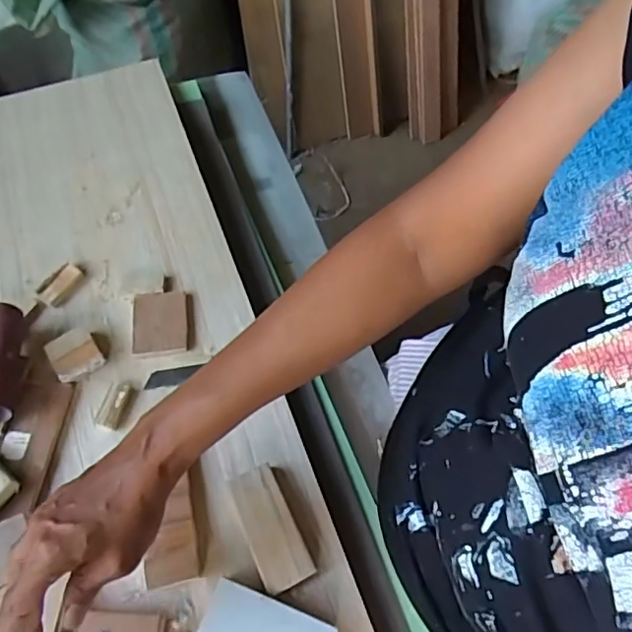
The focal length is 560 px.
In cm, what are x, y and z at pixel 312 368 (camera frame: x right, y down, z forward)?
(-0.2, 3.3, 35.9)

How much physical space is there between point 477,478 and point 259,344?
0.476 ft

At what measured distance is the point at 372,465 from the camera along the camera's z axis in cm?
53.5

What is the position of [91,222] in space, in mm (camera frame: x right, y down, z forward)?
(-243, -100, 597)

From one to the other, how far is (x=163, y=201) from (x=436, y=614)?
465mm

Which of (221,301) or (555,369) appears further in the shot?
(221,301)

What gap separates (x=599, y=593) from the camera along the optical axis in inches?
7.82

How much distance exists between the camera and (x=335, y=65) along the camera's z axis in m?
1.595

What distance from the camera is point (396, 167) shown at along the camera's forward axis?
164.7 centimetres

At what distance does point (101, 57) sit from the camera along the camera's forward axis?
4.481 ft

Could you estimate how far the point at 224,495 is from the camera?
1.509ft

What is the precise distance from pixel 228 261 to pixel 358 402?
0.196m

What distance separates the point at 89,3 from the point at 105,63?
0.685 ft

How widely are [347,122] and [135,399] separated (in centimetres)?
133.5

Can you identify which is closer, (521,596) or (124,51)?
(521,596)

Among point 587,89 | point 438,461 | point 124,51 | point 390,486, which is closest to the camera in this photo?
point 587,89

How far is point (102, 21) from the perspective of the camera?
123.9 centimetres

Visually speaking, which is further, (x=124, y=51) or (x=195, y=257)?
(x=124, y=51)

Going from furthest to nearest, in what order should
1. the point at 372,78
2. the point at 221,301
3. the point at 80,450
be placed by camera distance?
1. the point at 372,78
2. the point at 221,301
3. the point at 80,450

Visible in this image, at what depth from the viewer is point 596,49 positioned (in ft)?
0.801

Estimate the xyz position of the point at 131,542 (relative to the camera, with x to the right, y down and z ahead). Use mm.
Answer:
(-106, 130, 325)

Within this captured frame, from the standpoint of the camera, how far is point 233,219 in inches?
24.81

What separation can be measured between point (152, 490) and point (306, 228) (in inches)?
15.93
